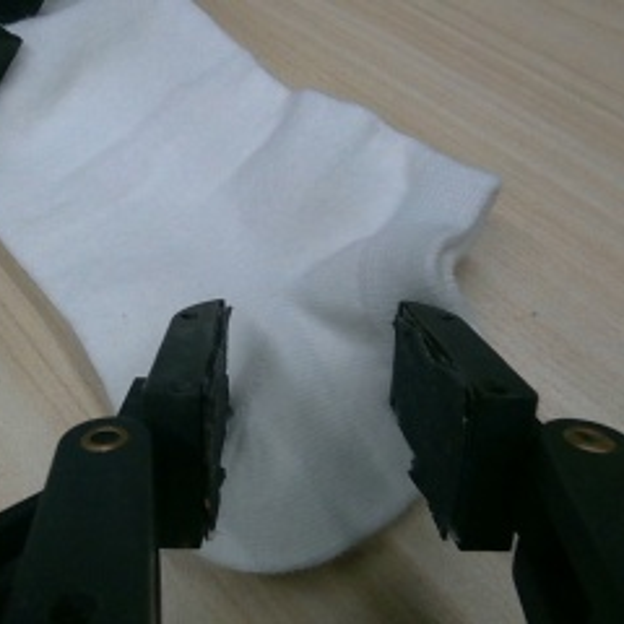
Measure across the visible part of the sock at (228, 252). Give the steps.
Real span ≈ 7.8 cm
Endpoints: (87, 347), (403, 137)
Span in pixels = √((403 − 87)² + (347 − 137)²) = 379 px
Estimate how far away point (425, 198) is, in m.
0.106
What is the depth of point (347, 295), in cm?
10.0
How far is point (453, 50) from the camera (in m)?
0.157
